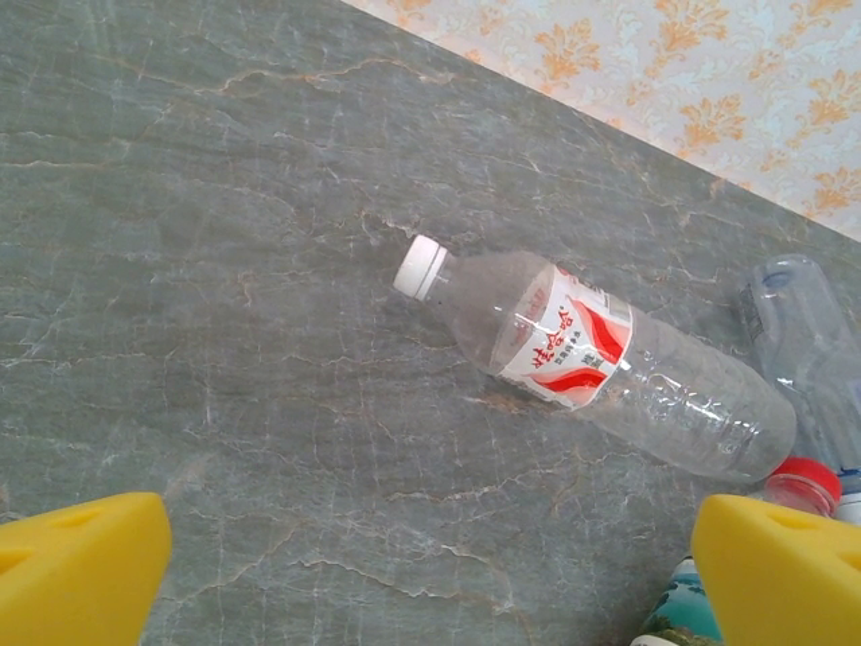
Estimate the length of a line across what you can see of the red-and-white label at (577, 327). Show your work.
Real span ≈ 6.4 cm
Endpoints: (542, 397), (597, 289)
Apparent span = √((597 − 542)² + (397 − 289)²) = 121 px
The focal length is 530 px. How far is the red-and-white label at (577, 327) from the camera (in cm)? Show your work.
Distance from the camera = focal length × real span / apparent span = 530 × 6.4 / 121 = 28.0 cm
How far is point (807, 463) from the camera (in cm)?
29.3
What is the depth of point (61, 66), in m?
0.32
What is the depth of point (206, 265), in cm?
28.5
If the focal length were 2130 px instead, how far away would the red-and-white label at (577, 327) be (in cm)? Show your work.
Distance from the camera = focal length × real span / apparent span = 2130 × 6.4 / 121 = 112.7 cm
